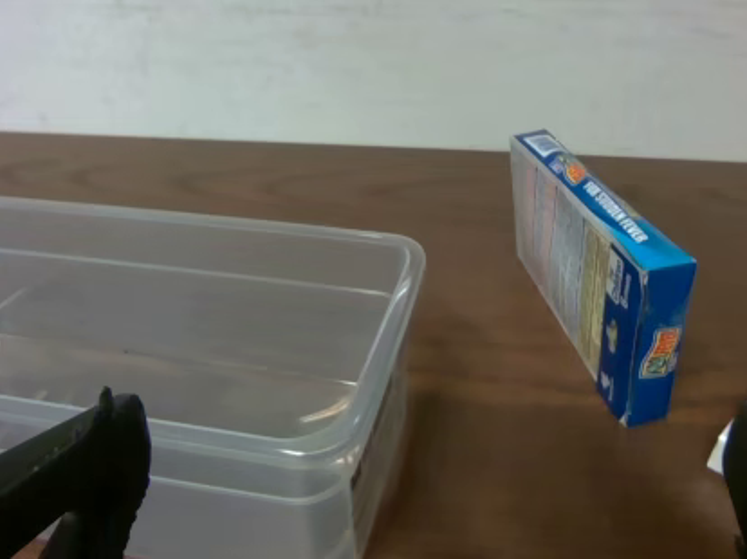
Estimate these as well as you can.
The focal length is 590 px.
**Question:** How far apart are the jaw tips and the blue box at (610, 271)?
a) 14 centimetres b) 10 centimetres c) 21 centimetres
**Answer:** c)

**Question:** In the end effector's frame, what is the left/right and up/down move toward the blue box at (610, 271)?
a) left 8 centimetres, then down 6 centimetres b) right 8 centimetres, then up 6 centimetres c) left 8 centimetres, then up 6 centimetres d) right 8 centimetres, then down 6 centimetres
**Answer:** d)

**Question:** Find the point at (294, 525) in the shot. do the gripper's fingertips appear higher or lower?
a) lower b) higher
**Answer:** b)

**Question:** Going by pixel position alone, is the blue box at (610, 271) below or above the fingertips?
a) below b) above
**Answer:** b)

